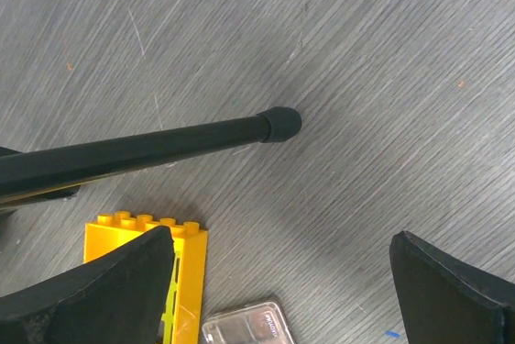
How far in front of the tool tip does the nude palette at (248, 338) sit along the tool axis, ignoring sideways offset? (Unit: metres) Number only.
0.007
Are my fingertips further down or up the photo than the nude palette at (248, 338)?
Up
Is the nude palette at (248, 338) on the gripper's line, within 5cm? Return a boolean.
False
